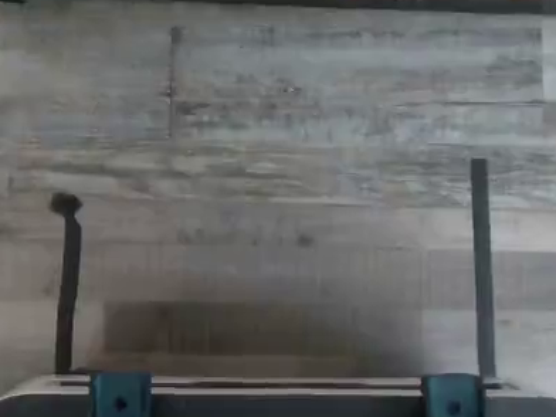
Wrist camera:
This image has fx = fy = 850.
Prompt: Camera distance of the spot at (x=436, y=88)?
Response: 97.9 centimeters

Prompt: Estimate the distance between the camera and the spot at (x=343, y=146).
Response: 96.8 centimeters

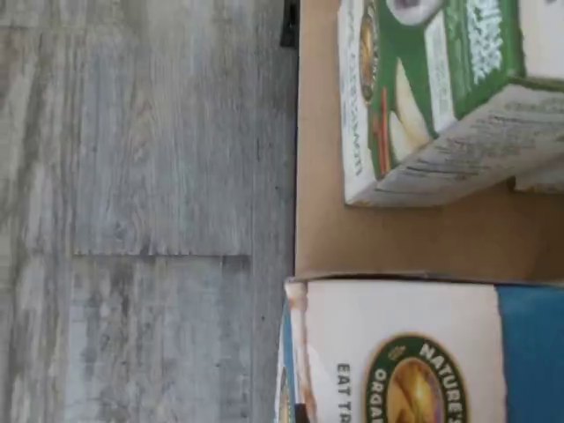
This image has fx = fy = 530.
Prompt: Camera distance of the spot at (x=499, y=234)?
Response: 34.0 centimeters

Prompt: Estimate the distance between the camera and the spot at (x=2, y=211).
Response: 39.7 centimeters

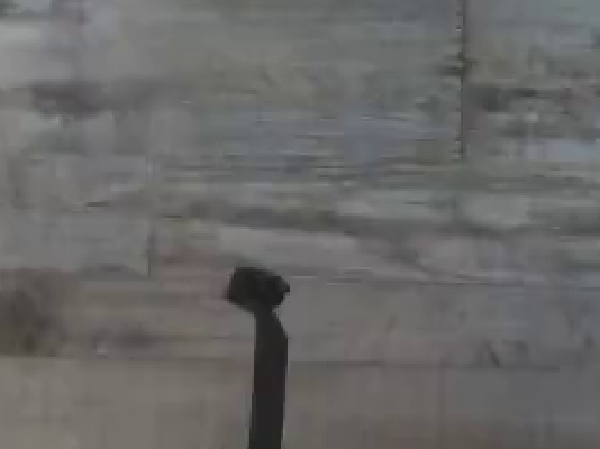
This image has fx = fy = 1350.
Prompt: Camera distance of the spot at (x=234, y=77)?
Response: 79.5 centimeters

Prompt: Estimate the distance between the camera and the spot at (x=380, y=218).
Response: 77.6 centimeters

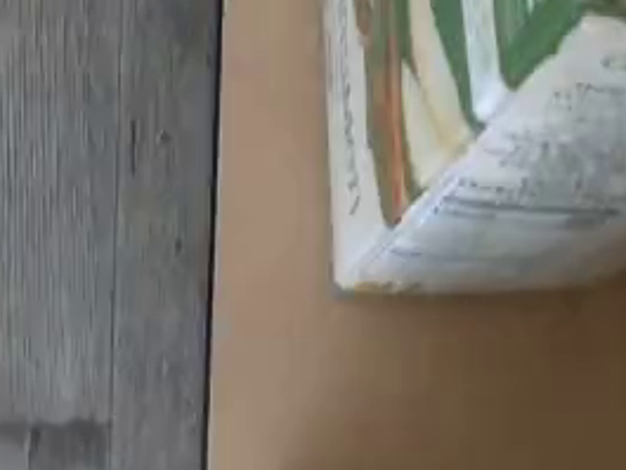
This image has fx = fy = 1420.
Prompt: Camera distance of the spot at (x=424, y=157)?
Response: 23.8 centimeters

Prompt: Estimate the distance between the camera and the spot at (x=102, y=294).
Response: 42.6 centimeters

